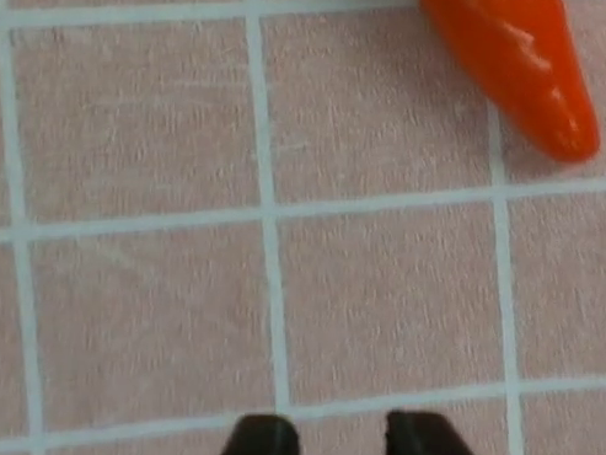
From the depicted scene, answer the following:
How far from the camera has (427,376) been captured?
239mm

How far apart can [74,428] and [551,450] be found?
0.10 metres

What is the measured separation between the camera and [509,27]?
221mm

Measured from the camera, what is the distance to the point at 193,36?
235mm

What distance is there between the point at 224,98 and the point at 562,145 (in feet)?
0.23

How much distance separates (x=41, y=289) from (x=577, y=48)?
0.415 ft

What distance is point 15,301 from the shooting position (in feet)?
0.76

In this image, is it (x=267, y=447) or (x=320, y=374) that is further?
(x=320, y=374)

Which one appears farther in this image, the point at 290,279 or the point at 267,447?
the point at 290,279

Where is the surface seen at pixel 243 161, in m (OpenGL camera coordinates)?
(-0.013, 0.014, -0.236)

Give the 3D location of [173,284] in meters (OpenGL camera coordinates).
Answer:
(-0.027, -0.012, -0.234)

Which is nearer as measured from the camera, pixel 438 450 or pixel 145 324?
pixel 438 450

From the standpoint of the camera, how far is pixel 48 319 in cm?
23.2

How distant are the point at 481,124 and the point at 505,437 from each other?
0.223 feet

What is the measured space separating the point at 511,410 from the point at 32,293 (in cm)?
10.5

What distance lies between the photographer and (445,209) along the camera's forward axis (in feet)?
0.79

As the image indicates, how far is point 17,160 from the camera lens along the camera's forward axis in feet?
0.76

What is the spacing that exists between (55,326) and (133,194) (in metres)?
0.03

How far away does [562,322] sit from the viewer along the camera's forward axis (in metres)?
0.24

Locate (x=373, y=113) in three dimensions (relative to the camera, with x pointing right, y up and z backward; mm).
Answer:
(15, 25, -239)

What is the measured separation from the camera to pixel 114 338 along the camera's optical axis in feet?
0.77
